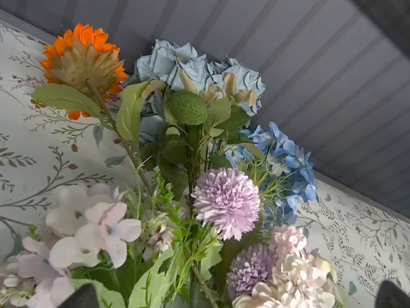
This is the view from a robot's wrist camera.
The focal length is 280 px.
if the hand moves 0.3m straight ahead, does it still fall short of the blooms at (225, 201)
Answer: Nope.
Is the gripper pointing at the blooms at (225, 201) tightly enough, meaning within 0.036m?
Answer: Nope.
